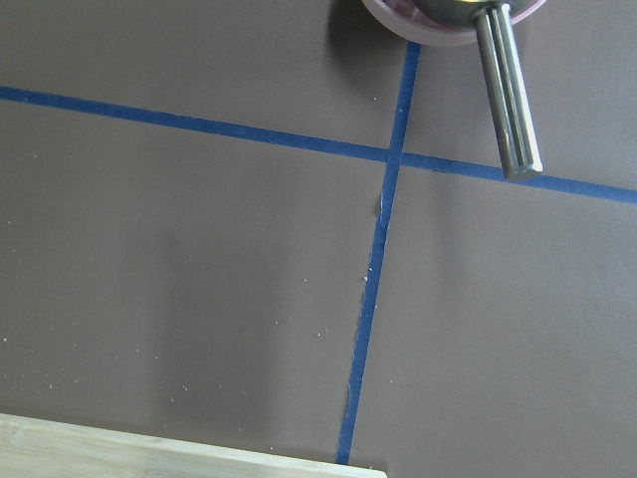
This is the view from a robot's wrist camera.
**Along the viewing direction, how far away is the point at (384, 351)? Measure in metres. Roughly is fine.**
It's roughly 0.36 m from the lens.

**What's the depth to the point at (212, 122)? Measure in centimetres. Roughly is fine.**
The camera is 35 cm from the point at (212, 122).

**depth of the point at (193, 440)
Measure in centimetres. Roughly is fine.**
The camera is 36 cm from the point at (193, 440).

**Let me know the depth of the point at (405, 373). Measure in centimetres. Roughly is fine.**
Depth: 36 cm.

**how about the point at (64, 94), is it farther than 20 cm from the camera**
Yes

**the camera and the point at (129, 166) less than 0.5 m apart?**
Yes

